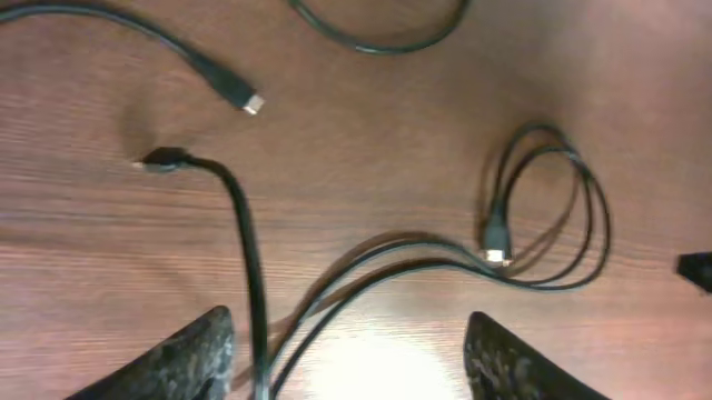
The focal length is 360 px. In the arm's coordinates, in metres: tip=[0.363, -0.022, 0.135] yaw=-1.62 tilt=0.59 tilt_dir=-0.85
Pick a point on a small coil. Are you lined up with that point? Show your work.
Small coil: pixel (589, 222)
Going straight down, the gripper lands at: (255, 240)
Offset right in the image ~ 0.347 m
Offset up in the image ~ -0.003 m
Image right, in the arm's axes = (cos(yaw), sin(yaw)) = (cos(-1.62), sin(-1.62)) = (-0.049, -0.999)
Image up, in the arm's axes = (-sin(yaw), cos(yaw)) = (0.999, -0.049)
Move = offset right * image right + offset up * image up = 0.347 * (-0.049, -0.999) + (-0.003) * (0.999, -0.049) = (-0.020, -0.347) m
New position = tip + move = (0.363, -0.022) + (-0.020, -0.347) = (0.343, -0.369) m
Length of the move = sqrt((-0.020)**2 + (-0.347)**2) = 0.348 m
Lined up (within 0.02 m)? 0.348 >= 0.02, so no
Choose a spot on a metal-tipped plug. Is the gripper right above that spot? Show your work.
Metal-tipped plug: pixel (496, 240)
Going straight down, the gripper lands at: (255, 240)
Offset right in the image ~ 0.200 m
Offset up in the image ~ -0.011 m
Image right, in the arm's axes = (cos(yaw), sin(yaw)) = (cos(-1.62), sin(-1.62)) = (-0.049, -0.999)
Image up, in the arm's axes = (-sin(yaw), cos(yaw)) = (0.999, -0.049)
Move = offset right * image right + offset up * image up = 0.200 * (-0.049, -0.999) + (-0.011) * (0.999, -0.049) = (-0.021, -0.199) m
New position = tip + move = (0.363, -0.022) + (-0.021, -0.199) = (0.342, -0.221) m
Length of the move = sqrt((-0.021)**2 + (-0.199)**2) = 0.200 m
Lined up (within 0.02 m)? 0.200 >= 0.02, so no
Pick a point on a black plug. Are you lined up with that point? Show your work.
Black plug: pixel (161, 163)
Going straight down, the gripper lands at: (255, 240)
Offset right in the image ~ -0.051 m
Offset up in the image ~ 0.047 m
Image right, in the arm's axes = (cos(yaw), sin(yaw)) = (cos(-1.62), sin(-1.62)) = (-0.049, -0.999)
Image up, in the arm's axes = (-sin(yaw), cos(yaw)) = (0.999, -0.049)
Move = offset right * image right + offset up * image up = -0.051 * (-0.049, -0.999) + 0.047 * (0.999, -0.049) = (0.049, 0.049) m
New position = tip + move = (0.363, -0.022) + (0.049, 0.049) = (0.412, 0.027) m
Length of the move = sqrt(0.049**2 + 0.049**2) = 0.069 m
Lined up (within 0.02 m)? 0.069 >= 0.02, so no
